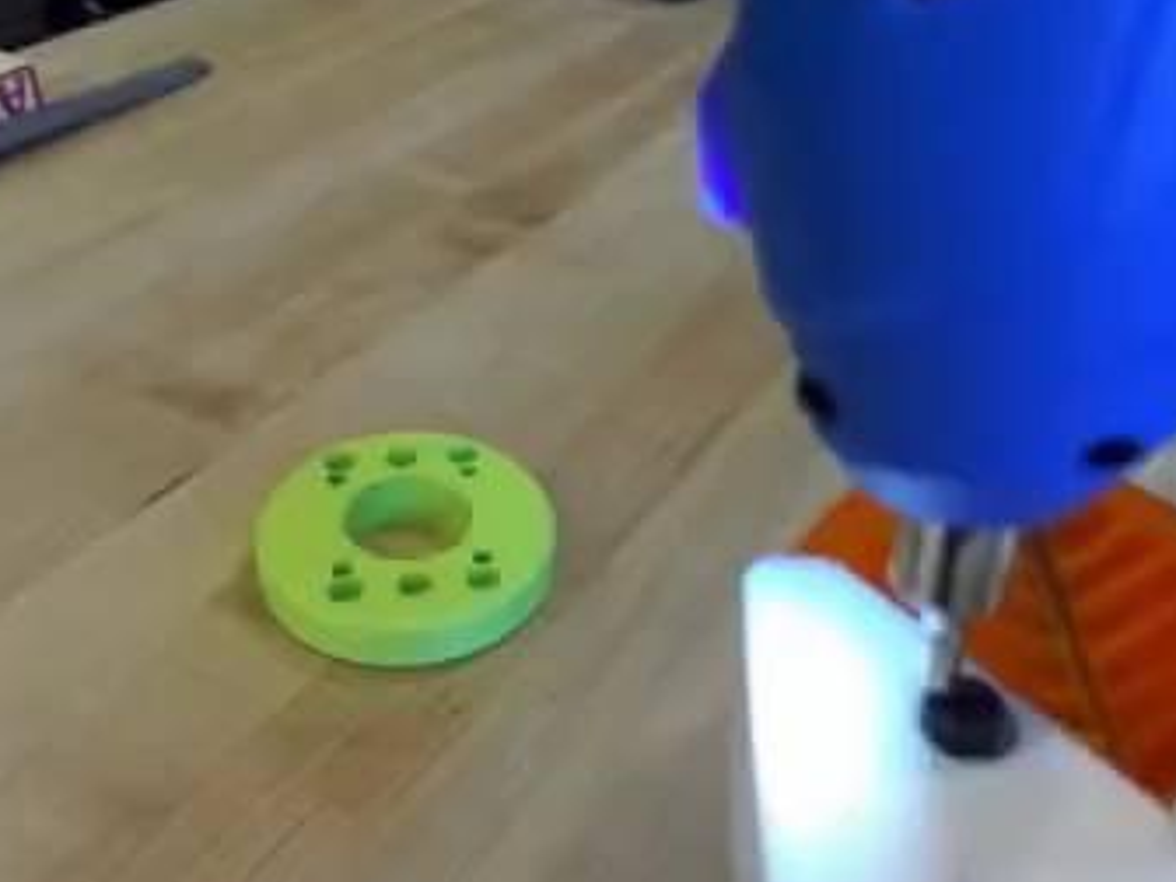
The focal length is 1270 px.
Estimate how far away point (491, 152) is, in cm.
62.8
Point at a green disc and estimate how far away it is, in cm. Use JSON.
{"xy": [404, 533], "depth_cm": 40.0}
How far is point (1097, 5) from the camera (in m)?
0.073
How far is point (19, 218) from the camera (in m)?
0.534
